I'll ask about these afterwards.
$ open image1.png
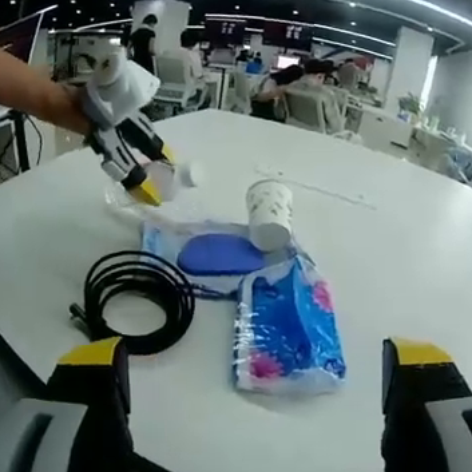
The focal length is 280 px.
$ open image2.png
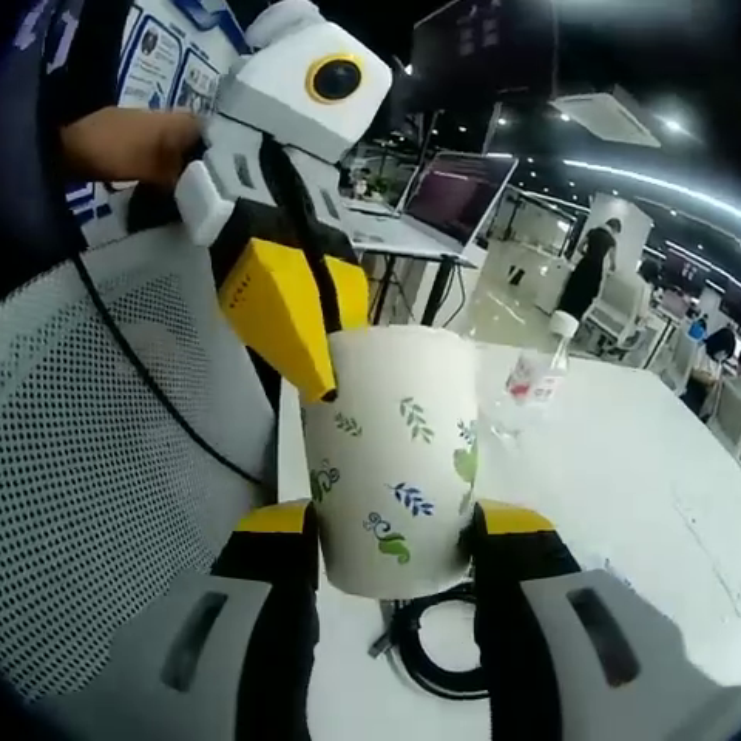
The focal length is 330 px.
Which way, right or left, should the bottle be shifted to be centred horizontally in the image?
Left.

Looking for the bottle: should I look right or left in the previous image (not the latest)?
Left.

